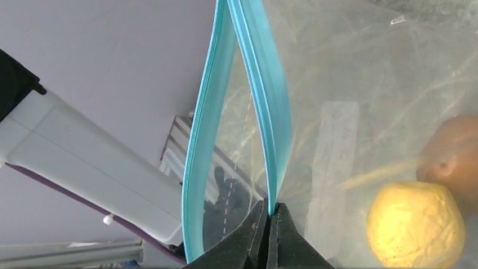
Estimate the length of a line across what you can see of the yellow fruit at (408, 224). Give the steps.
Actual size ≈ 6.8 cm
Edges: (366, 224), (464, 224)
Size in pixels = 464 - 366 = 98 px
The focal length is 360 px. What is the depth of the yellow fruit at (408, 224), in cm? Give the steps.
Distance from the camera = focal length × actual size / size in pixels = 360 × 6.8 / 98 = 25.0 cm
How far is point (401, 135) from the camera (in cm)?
37.3
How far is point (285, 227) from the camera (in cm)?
11.0
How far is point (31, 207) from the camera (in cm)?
58.7
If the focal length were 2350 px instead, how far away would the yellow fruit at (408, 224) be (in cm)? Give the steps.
Distance from the camera = focal length × actual size / size in pixels = 2350 × 6.8 / 98 = 163.1 cm
